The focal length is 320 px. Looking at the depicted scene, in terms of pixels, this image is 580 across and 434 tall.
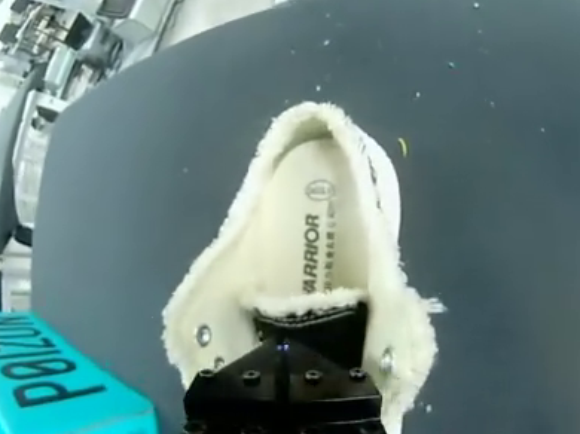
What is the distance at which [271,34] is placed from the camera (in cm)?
24.4

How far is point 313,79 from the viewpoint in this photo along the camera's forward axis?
217 mm

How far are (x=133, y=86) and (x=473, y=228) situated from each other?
0.386 meters

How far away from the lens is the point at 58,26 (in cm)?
232.7

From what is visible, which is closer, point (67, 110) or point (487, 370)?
point (487, 370)

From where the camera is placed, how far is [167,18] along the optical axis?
154.3cm

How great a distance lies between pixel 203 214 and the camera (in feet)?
0.802

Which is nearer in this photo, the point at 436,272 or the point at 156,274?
the point at 436,272

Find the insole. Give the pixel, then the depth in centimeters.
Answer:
(310, 229), 17.5 centimeters

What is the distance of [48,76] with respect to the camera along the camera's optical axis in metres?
2.002

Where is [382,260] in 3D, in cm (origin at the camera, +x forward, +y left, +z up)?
(10.9, -3.3, -1.6)

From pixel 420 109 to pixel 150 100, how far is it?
0.900 feet

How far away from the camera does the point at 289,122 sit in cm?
16.7

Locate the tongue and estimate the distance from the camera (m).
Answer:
[302, 308], 0.132 m

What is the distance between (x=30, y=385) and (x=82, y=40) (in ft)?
7.562

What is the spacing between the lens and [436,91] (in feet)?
0.579

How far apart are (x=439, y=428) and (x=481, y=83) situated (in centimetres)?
21.8

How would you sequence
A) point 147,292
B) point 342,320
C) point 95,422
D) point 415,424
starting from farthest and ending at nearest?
point 147,292 > point 95,422 > point 415,424 > point 342,320

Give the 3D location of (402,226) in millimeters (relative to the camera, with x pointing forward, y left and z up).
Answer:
(177, -66, -5)
